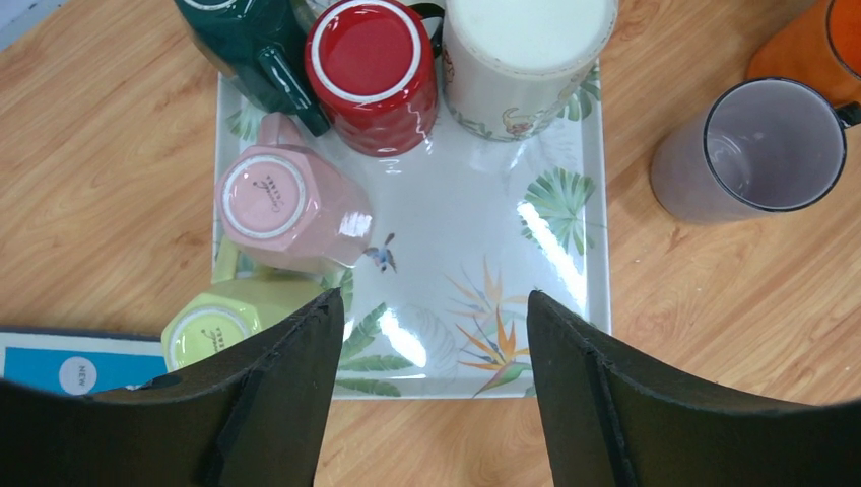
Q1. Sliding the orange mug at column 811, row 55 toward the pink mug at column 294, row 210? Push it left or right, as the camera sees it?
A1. left

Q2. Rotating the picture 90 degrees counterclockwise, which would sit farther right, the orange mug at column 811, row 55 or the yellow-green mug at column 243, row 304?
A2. the yellow-green mug

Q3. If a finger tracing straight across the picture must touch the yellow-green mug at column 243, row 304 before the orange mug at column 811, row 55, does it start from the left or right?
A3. left

